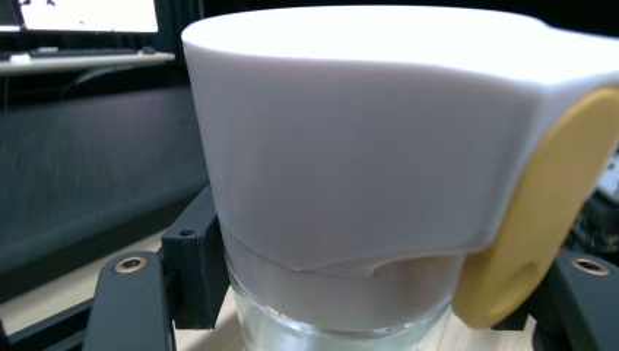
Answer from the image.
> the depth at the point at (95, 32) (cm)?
162.1 cm
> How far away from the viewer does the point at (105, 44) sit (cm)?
166.0 cm
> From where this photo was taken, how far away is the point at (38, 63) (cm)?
126.6 cm
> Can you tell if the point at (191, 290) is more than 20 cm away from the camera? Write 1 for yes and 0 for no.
0
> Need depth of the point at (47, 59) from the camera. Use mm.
1359 mm
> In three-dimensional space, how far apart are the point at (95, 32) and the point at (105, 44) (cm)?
6.5 cm
